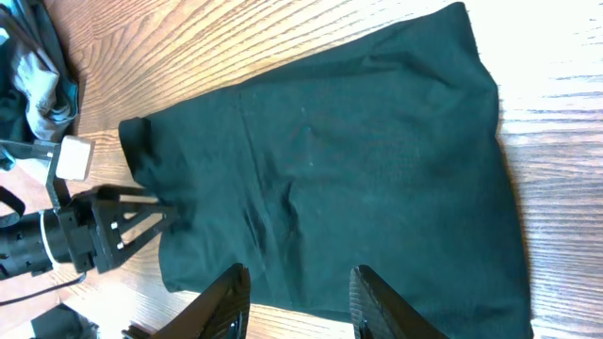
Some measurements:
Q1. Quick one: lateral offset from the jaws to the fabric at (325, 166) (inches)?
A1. right by 0.8

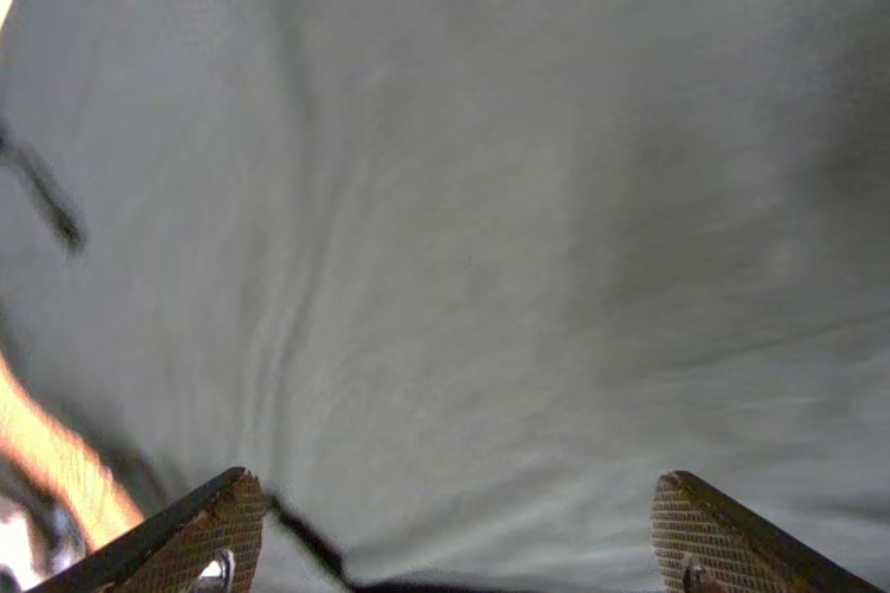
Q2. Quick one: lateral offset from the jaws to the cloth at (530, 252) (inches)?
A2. right by 1.1

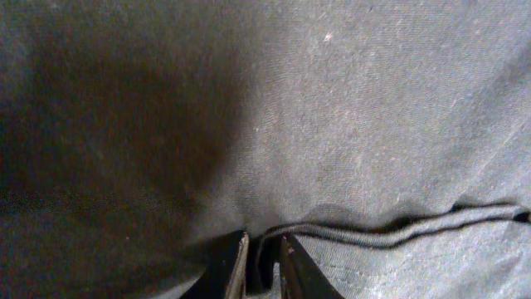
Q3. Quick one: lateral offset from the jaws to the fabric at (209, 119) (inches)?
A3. left by 0.6

